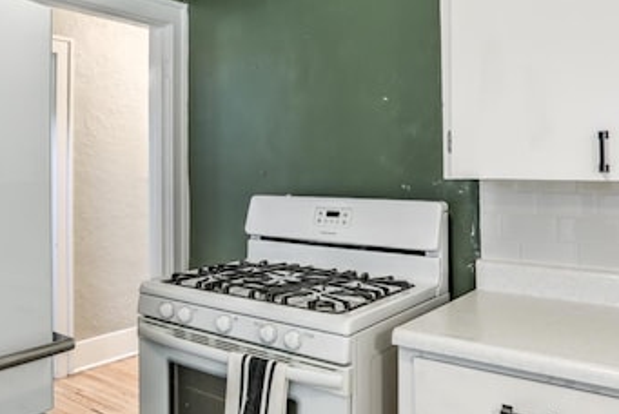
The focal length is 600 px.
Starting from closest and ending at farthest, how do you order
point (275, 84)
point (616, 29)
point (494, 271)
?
point (616, 29), point (494, 271), point (275, 84)

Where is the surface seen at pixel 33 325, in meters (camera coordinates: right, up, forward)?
(-0.65, -0.28, 1.35)

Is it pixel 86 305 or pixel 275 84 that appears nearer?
pixel 275 84

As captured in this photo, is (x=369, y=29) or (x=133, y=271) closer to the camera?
(x=369, y=29)

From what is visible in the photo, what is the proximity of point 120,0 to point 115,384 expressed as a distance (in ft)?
7.08

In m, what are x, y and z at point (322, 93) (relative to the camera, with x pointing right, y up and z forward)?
(0.04, 0.45, 2.36)

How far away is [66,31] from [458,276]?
2677mm

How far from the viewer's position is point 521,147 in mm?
1616

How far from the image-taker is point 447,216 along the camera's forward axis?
2059mm

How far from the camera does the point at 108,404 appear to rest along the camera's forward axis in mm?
3145

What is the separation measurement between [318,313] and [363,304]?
0.15m

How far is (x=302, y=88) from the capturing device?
2413mm

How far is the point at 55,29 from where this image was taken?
3.34 m

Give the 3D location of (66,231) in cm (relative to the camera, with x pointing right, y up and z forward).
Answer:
(-144, -15, 342)

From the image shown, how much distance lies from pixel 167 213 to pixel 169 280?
822 millimetres

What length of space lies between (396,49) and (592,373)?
1288mm

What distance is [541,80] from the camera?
5.16 ft

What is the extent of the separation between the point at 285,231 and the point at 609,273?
1.06 m

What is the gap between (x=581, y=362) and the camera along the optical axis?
131 centimetres

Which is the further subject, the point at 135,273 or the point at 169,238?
the point at 135,273

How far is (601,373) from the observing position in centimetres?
127

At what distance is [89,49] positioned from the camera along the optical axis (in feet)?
11.7

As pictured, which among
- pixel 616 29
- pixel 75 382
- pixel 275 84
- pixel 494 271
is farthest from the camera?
pixel 75 382
